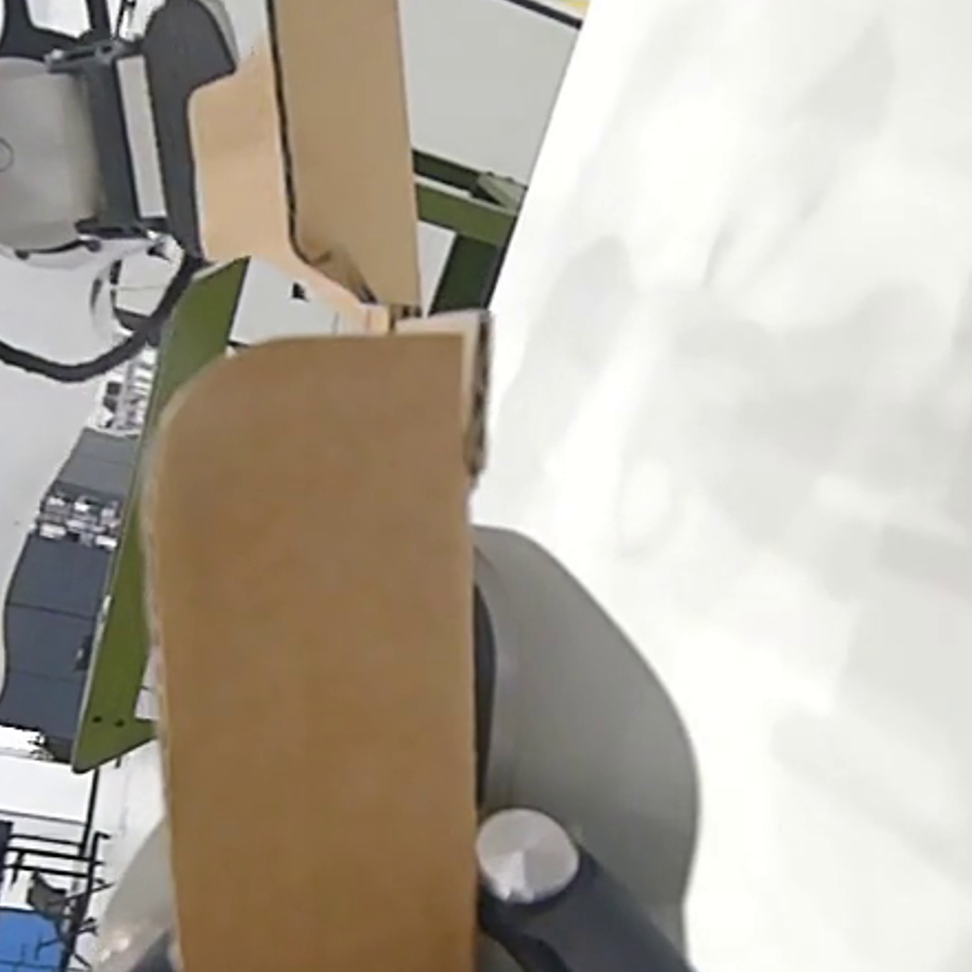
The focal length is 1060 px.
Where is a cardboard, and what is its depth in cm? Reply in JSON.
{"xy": [311, 479], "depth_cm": 7.4}
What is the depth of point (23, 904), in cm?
472.6
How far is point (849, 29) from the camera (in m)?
0.344
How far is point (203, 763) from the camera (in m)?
0.075
